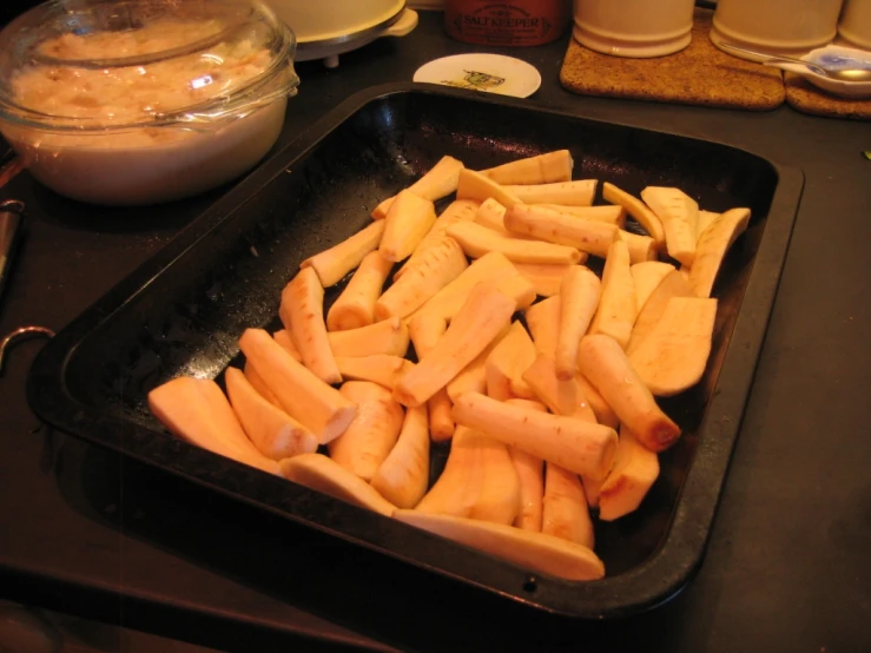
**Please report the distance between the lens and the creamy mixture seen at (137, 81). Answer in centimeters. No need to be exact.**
71 centimeters.

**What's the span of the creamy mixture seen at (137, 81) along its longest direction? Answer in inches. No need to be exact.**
6 inches.

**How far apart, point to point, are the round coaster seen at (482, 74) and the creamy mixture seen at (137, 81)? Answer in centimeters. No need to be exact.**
28 centimeters.

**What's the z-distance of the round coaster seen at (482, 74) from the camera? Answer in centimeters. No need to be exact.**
87 centimeters.

